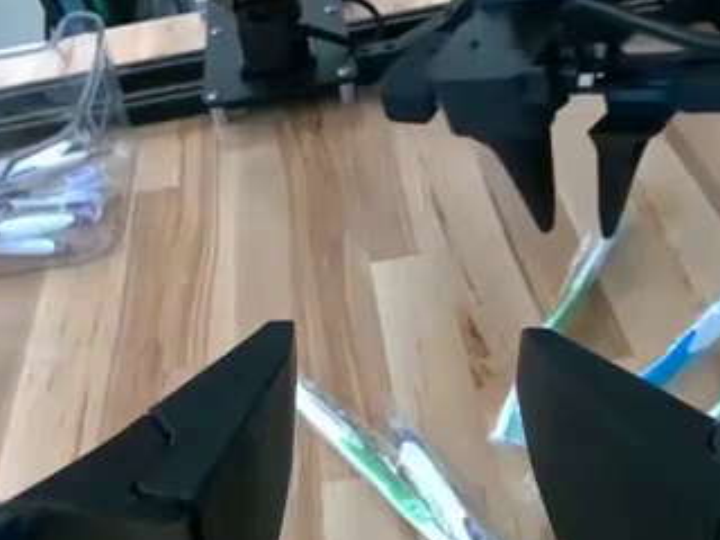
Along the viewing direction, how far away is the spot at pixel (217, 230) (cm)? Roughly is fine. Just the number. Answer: 51
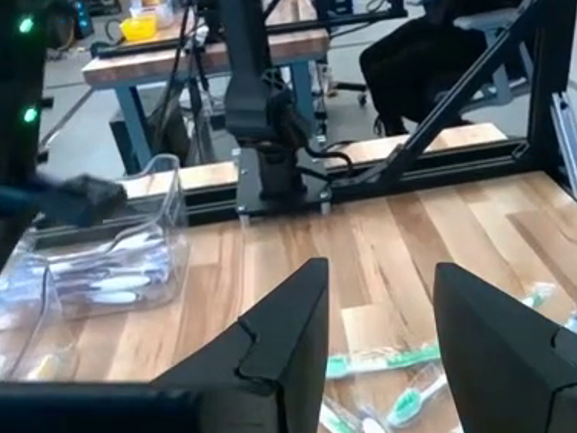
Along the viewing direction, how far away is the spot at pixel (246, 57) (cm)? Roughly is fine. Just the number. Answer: 57
